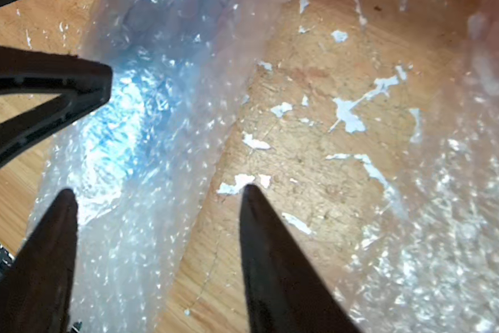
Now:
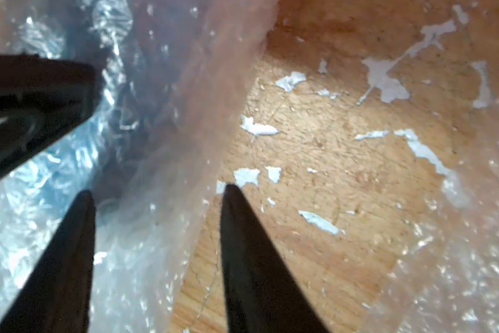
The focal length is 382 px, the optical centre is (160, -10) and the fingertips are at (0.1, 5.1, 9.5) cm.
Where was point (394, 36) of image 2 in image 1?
[355, 83]
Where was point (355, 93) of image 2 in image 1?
[327, 123]
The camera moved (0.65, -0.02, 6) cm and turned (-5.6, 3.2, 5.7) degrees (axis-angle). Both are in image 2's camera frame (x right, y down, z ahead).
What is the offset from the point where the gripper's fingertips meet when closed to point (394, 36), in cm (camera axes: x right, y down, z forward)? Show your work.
Same point in image 1: (355, 83)
Lens distortion: small
With the camera's turn undone = (355, 83) rotated by (5.6, -3.2, -5.7) degrees = (332, 25)
Shift in x = 332 − 394 = -62 px
Pixels from centre = 332 − 160 = 172 px
Depth = (focal length × move right − pixels from centre × move ahead) ÷ shift = (382 × 0.65 − 172 × 6) ÷ (-62) = (248.3 − 1032) ÷ (-62) = -783.7 ÷ (-62) = 12.6 cm
Right of the camera = (x − centre x) × depth ÷ focal length = (394 − 160) × 12.6 ÷ 382 = 7.7 cm
Down from the camera = (y − centre y) × depth ÷ focal length = (36 − (-10)) × 12.6 ÷ 382 = 1.5 cm
From the fingertips = (right, down, depth) − fingertips = (7.7, 1.5, 12.6) − (0.1, 5.1, 9.5) = (7.6, -3.6, 3.1) cm
If I closed now, would that point be between the fingertips? no
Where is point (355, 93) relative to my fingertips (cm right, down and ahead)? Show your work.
Same point in image 1: (327, 123)
Lens distortion: small
With the camera's turn undone = (327, 123) rotated by (5.6, -3.2, -5.7) degrees = (308, 65)
Shift in x = 308 − 355 = -47 px
Pixels from centre = 308 − 160 = 148 px
Depth = (focal length × move right − pixels from centre × move ahead) ÷ shift = (382 × 0.65 − 148 × 6) ÷ (-47) = (248.3 − 888) ÷ (-47) = -639.7 ÷ (-47) = 13.6 cm
Right of the camera ≈ 6.9 cm
Down from the camera ≈ 3.4 cm
From the fingertips = (right, down, depth) − fingertips = (6.9, 3.4, 13.6) − (0.1, 5.1, 9.5) = (6.8, -1.7, 4.1) cm
If I closed now, would that point be between the fingertips? no
